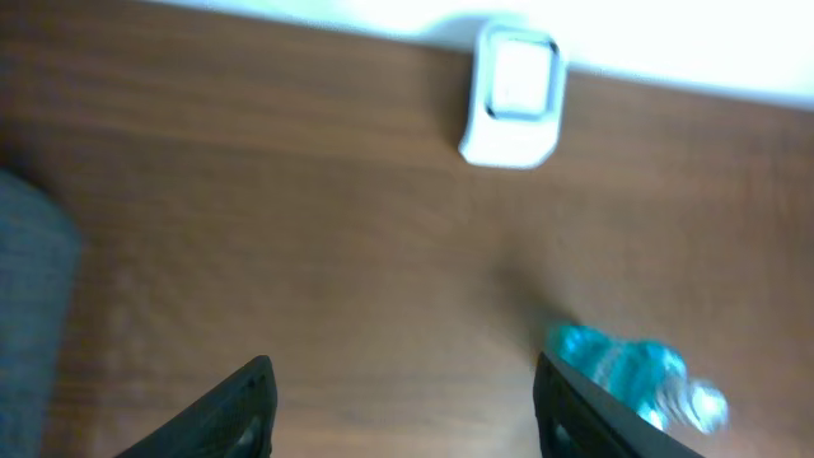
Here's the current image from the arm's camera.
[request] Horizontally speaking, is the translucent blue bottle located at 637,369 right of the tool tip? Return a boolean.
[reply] True
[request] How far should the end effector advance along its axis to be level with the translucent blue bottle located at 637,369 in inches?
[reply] Around 7.3 in.
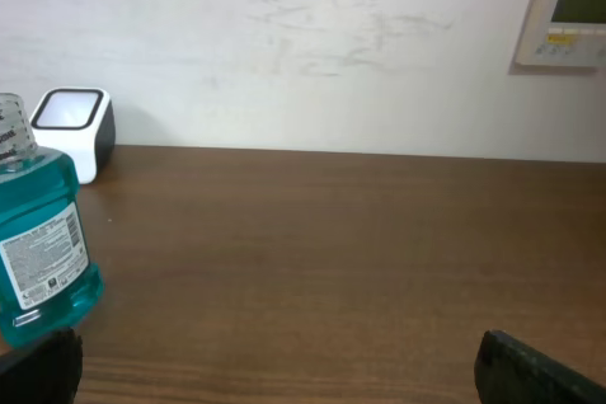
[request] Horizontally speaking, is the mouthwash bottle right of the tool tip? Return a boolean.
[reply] False
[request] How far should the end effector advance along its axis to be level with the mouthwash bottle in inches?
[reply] Around 5.9 in.
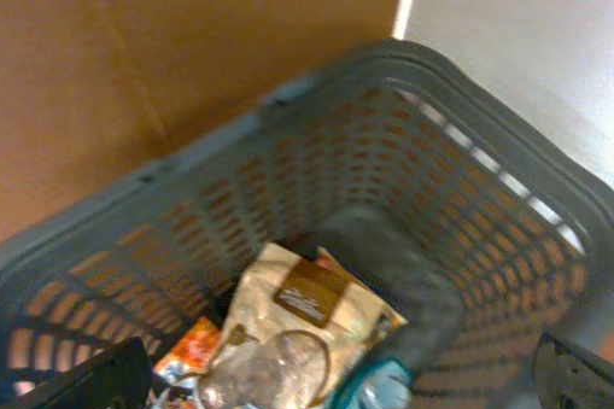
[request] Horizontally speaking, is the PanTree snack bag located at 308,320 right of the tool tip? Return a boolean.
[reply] False
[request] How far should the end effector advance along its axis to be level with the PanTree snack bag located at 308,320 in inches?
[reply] Around 10.4 in.
